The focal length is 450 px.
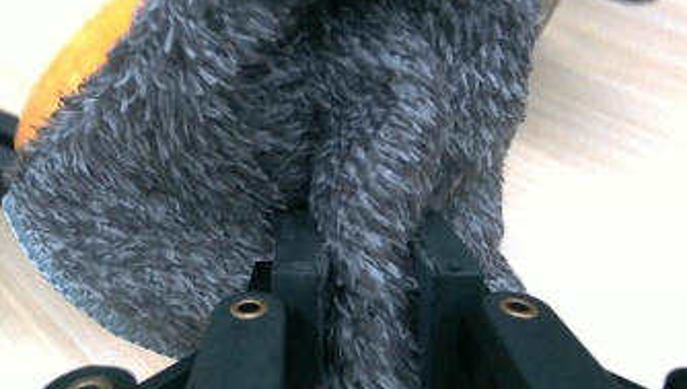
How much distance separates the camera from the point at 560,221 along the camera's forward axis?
0.22 m

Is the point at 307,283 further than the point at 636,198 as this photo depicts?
No

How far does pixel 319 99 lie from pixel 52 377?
172mm

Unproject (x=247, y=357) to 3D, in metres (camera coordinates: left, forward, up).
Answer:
(0.013, 0.059, -0.022)

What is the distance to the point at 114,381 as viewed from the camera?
0.06 m

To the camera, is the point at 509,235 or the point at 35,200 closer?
the point at 35,200

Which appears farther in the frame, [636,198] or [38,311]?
[636,198]

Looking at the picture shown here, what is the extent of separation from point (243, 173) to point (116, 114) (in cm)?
2.7

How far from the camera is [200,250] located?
3.79 inches

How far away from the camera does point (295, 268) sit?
0.248 feet

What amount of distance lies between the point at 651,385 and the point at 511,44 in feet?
0.54

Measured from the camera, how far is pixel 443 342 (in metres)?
0.08

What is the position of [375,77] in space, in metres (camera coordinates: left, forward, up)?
(-0.006, 0.087, 0.023)

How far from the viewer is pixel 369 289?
0.263 ft

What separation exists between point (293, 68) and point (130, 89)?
0.03 meters

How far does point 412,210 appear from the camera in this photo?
0.283ft

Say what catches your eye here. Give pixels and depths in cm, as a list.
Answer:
- grey cloth (297, 116): 9.0 cm

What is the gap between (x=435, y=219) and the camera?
93mm
